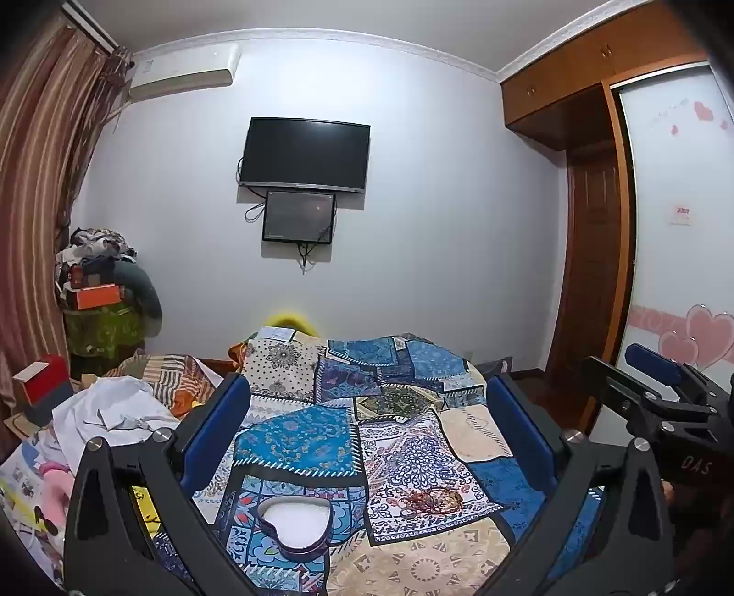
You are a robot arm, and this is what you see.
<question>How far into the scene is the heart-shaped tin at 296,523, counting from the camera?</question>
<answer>~260 millimetres.</answer>
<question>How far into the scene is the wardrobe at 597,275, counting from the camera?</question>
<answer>~1568 millimetres.</answer>
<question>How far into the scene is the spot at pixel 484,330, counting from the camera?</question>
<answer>~1959 millimetres.</answer>
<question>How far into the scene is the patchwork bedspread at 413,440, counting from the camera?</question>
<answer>~439 millimetres.</answer>
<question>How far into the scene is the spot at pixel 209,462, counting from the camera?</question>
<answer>~73 millimetres.</answer>
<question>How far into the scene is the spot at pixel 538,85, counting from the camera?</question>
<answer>~1248 millimetres.</answer>
